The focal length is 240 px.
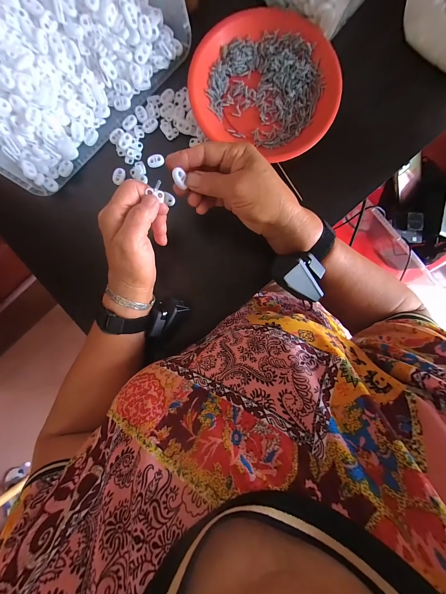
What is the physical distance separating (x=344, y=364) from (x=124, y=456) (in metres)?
0.19

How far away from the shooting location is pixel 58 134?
0.31m

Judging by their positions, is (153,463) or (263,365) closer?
(153,463)

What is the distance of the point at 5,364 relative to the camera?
3.821 ft

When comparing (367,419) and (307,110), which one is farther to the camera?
(307,110)

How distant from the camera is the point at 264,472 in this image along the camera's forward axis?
153 millimetres

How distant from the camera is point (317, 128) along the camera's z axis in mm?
309

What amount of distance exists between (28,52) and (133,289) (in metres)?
0.31

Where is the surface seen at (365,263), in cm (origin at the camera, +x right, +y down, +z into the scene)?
(16.7, -3.9, 27.6)

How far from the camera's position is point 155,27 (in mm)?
308

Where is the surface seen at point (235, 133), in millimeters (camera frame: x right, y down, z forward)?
(18, -228, 329)

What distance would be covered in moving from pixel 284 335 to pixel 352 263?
12.5cm

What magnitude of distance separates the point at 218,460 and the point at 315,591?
0.07m

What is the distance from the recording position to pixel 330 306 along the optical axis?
1.050 feet

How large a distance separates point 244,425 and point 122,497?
9.6 centimetres

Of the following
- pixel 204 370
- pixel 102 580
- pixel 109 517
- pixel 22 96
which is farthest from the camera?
pixel 22 96

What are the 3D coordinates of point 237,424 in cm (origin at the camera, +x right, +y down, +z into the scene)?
(1.1, 9.7, 17.9)

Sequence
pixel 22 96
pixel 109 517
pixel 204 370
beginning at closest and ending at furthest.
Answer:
pixel 109 517 → pixel 204 370 → pixel 22 96

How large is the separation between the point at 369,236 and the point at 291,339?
530 mm

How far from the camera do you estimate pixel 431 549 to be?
114 mm

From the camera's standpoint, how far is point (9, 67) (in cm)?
27.4

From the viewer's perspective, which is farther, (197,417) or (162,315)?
(162,315)

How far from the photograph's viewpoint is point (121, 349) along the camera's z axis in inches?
10.70
